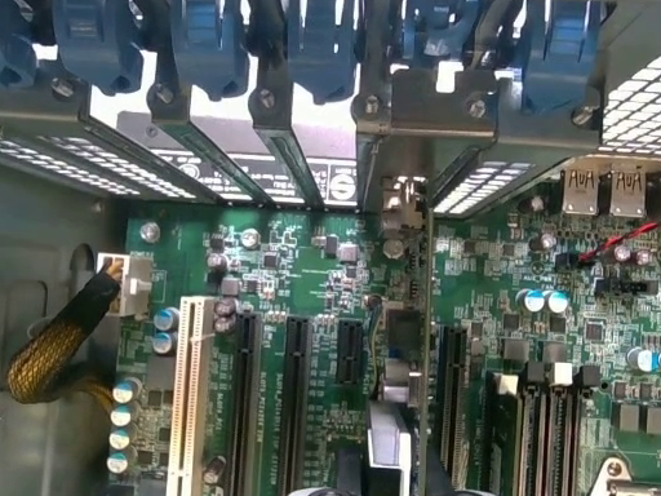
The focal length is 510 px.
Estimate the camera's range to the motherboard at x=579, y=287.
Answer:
Approximately 20.1 centimeters.
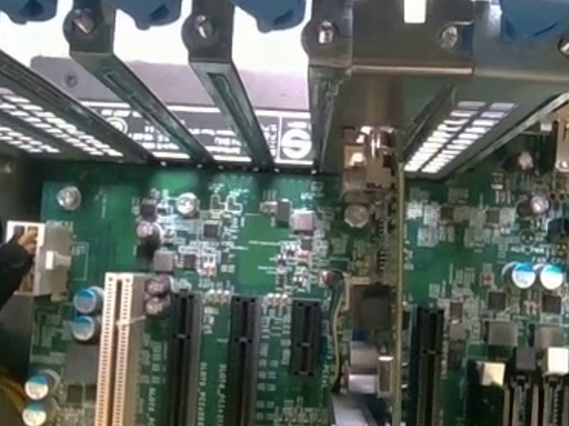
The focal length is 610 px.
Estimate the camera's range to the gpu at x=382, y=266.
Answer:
Approximately 20.4 centimeters.
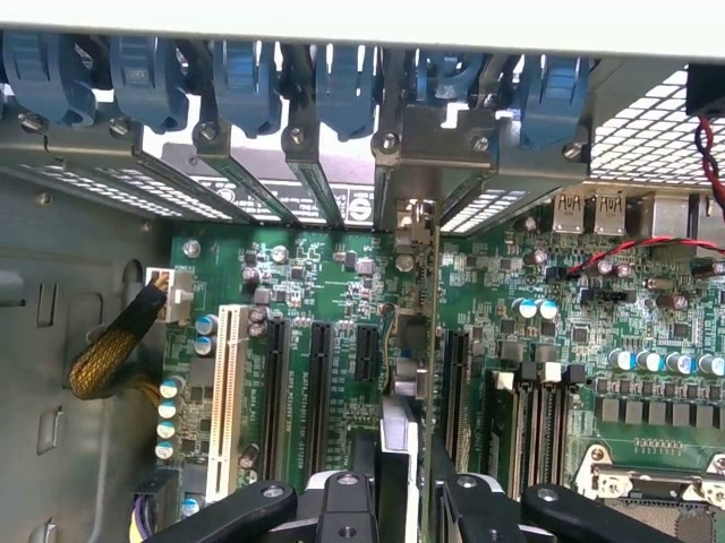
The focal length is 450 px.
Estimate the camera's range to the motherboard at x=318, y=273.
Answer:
Approximately 20.8 centimeters.
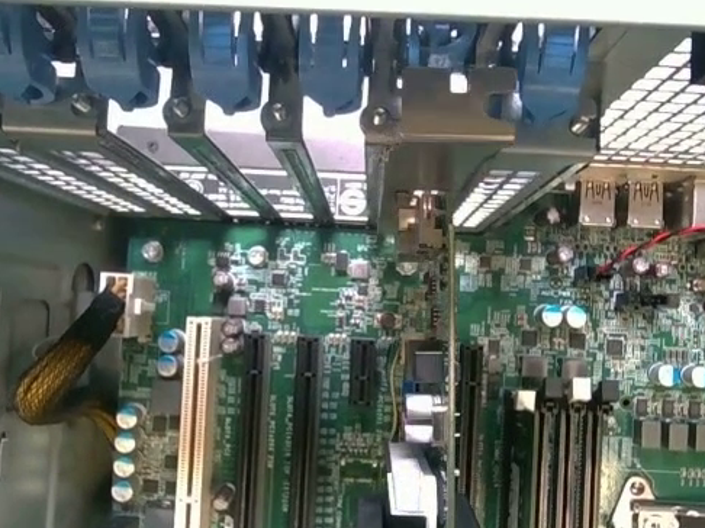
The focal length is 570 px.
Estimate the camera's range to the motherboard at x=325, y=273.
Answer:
Approximately 22.5 centimeters.
